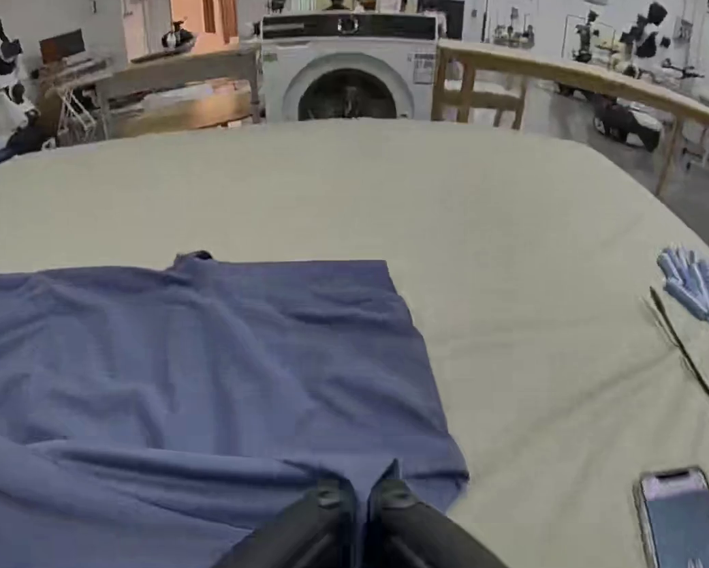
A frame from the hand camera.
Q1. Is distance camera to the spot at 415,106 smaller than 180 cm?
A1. Yes.

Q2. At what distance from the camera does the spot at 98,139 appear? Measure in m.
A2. Looks like 3.109 m.

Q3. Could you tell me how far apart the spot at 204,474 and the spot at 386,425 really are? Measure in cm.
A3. I get 11.5 cm.

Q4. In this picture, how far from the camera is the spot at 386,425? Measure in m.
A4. Estimated at 0.233 m.

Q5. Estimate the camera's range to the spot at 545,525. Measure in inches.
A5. About 7.2 in.

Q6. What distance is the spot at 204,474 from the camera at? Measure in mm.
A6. About 194 mm from the camera.

